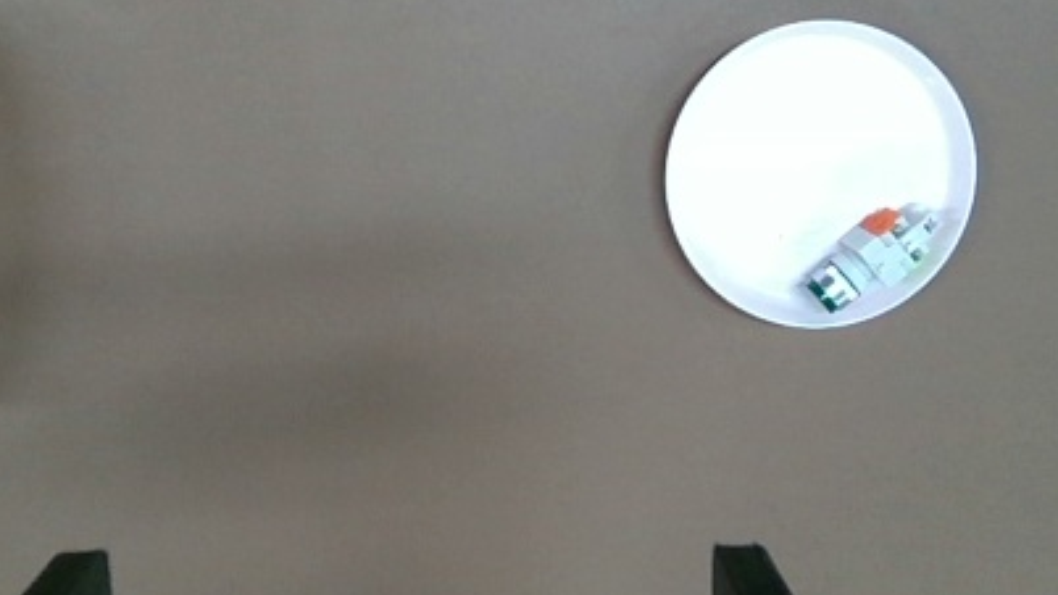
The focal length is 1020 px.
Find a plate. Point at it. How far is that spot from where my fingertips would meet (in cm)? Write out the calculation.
Where the fingertips would meet: pixel (412, 567), depth ~ 16.4 cm
Plate: pixel (822, 125), depth ~ 61.5 cm
Ahead = object depth - fingertip depth = 61.5 - 16.4 = 45.1 cm
Right of the fingertips ~ 21.8 cm
Down from the fingertips ~ -10.3 cm
Distance = sqrt(ahead**2 + right**2 + down**2) = sqrt(45.1**2 + 21.8**2 + (-10.3)**2) = 51.1 cm
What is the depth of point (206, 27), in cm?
62.1
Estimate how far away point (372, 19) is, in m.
0.618
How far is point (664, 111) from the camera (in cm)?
62.1
